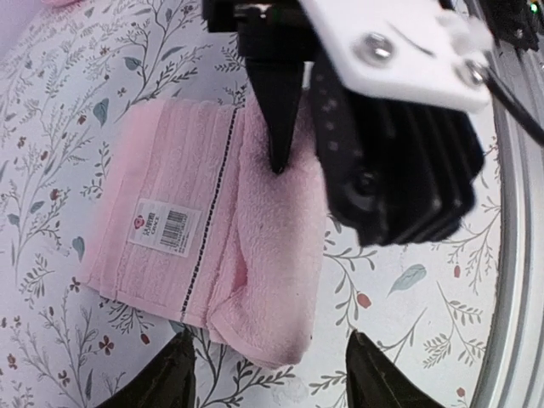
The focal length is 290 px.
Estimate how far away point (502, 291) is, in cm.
15.5
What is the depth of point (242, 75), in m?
0.228
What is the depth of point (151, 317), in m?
0.176
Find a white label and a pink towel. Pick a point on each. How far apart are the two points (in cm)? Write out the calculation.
White label: at (163, 227), depth ≈ 19.5 cm
Pink towel: at (223, 259), depth ≈ 17.7 cm
Offset in the image plane ≈ 5.0 cm
Depth offset = 19.5 − 17.7 = 1.8 cm
Straight-line distance = √(offset in the image plane² + depth offset²) = √(5.0² + 1.8²) = 5.3 cm
